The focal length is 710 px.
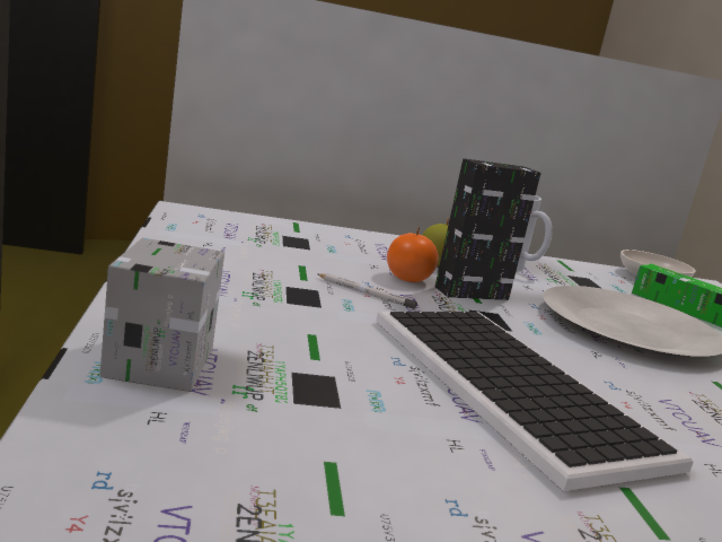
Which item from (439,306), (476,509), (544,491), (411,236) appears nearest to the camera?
(476,509)

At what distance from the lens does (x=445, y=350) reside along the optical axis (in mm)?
669

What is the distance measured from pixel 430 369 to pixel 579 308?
0.344 meters

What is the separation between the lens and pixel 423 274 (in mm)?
892

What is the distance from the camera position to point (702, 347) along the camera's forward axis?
0.836 m

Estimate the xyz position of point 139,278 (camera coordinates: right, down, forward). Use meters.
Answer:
(-0.161, 0.005, 0.516)

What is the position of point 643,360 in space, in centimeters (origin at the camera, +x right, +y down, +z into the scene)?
(31.3, 9.9, 78.9)

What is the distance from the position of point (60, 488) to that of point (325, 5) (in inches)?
37.50

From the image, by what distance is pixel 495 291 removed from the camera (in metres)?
0.904

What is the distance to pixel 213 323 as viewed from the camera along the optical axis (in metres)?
0.601

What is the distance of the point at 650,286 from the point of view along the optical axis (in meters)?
1.038

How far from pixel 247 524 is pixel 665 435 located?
0.391 metres

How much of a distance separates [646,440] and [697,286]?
49.8 cm

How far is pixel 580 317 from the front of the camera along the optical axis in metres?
0.885

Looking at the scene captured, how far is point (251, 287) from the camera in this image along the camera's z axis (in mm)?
789

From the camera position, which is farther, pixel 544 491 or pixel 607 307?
pixel 607 307

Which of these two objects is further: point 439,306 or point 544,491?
point 439,306

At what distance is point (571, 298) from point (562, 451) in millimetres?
442

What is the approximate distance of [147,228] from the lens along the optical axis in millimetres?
933

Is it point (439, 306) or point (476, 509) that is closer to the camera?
point (476, 509)

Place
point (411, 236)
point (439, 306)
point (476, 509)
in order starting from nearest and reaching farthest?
point (476, 509) < point (439, 306) < point (411, 236)

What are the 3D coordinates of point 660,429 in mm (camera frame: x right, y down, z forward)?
(264, 140, 628)

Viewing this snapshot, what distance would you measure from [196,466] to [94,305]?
10.78 inches
